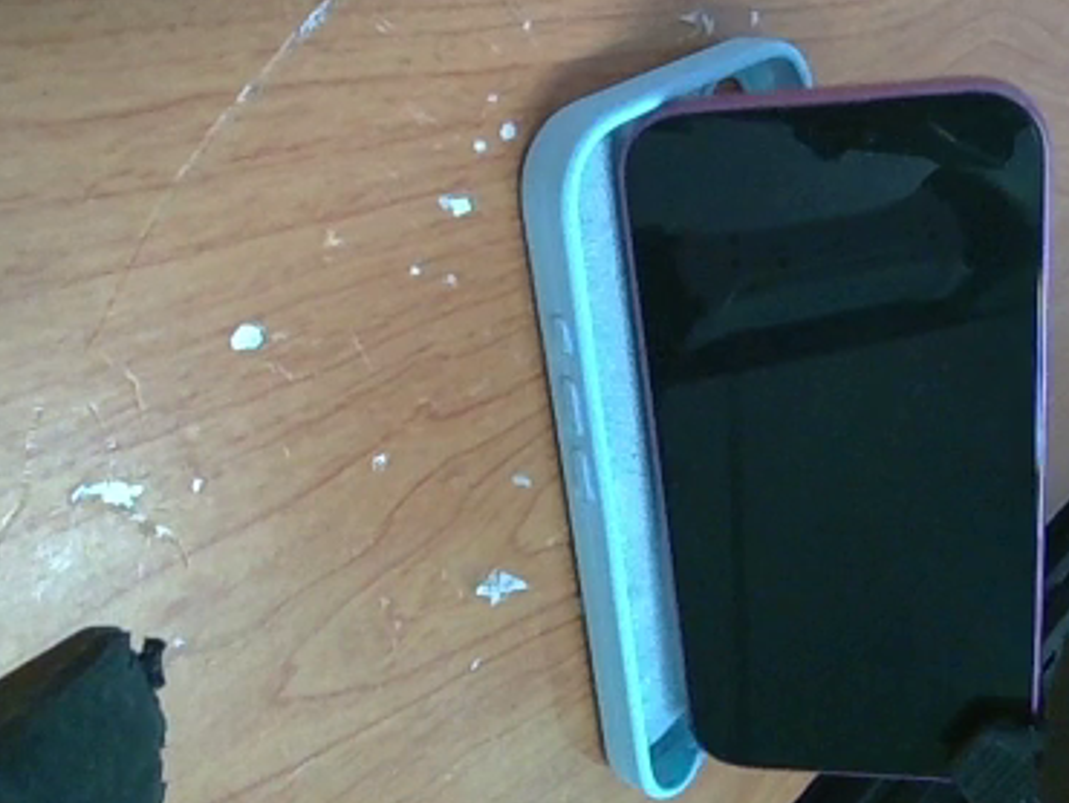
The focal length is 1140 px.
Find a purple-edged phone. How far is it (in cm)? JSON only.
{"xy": [839, 249], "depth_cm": 19.0}
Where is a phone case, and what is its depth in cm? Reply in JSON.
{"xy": [570, 171], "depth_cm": 18.2}
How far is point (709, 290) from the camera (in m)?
0.198
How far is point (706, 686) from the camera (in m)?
0.235
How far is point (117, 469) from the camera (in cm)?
14.1
